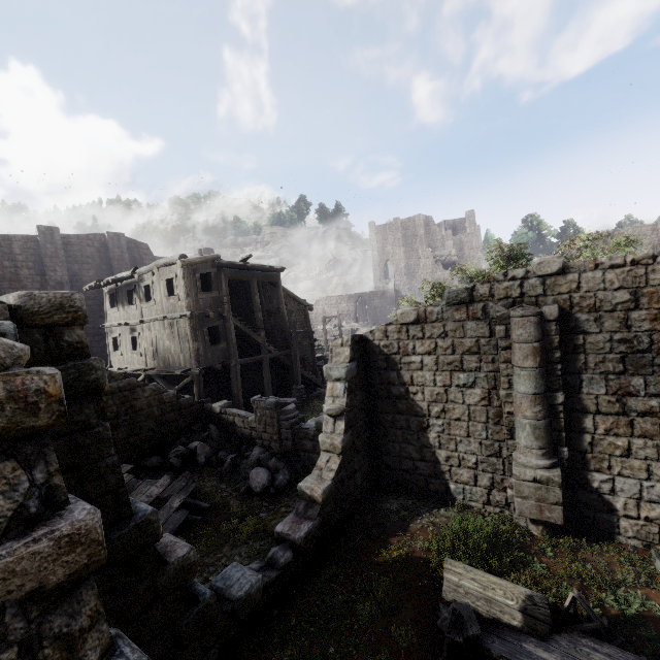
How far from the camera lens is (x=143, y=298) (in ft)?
61.4

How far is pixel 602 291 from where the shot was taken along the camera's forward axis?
292 inches

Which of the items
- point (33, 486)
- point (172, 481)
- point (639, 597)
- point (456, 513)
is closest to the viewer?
point (33, 486)

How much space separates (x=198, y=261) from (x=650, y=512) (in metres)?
18.6

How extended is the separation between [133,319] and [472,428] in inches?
755

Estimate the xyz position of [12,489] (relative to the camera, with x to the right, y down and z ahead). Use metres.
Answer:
(-2.09, 1.05, 2.18)

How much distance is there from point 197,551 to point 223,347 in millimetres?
10691

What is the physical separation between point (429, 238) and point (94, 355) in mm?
57257

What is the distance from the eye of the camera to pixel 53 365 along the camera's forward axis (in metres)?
4.11

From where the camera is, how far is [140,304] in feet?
62.3

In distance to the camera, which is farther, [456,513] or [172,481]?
[172,481]

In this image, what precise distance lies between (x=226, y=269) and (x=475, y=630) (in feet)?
57.0

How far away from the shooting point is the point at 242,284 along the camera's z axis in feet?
72.3

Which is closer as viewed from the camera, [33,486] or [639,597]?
[33,486]

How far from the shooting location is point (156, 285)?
17906 mm

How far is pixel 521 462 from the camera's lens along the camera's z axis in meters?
8.09

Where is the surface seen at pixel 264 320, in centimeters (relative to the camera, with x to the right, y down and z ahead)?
(-463, -69, 2334)

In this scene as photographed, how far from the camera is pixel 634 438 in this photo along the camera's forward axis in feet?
24.2

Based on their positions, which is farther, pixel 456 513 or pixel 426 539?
pixel 456 513

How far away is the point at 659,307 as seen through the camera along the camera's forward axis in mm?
6934

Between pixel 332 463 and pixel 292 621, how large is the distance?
140 inches

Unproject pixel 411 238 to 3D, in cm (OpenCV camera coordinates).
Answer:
(1618, -1801, 6512)

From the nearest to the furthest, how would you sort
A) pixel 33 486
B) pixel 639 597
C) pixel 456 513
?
pixel 33 486, pixel 639 597, pixel 456 513
